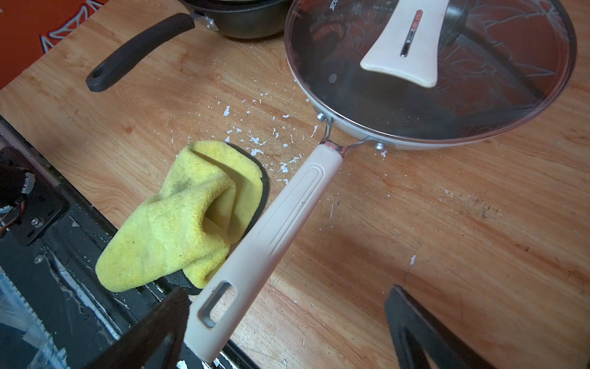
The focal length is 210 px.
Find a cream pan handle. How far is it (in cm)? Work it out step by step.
Pixel: (271, 229)
Endpoints: (246, 234), (281, 258)
Apparent size = √((281 − 246)² + (258 − 234)²) = 42 px
True size ≈ 3.1 cm
Distance = focal length × true size ÷ apparent size = 210 × 3.1 ÷ 42 = 15.5 cm
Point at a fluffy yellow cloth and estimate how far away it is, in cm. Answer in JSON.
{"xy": [182, 220], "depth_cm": 21.7}
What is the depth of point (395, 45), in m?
0.164
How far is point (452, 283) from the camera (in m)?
0.228
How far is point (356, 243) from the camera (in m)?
0.253
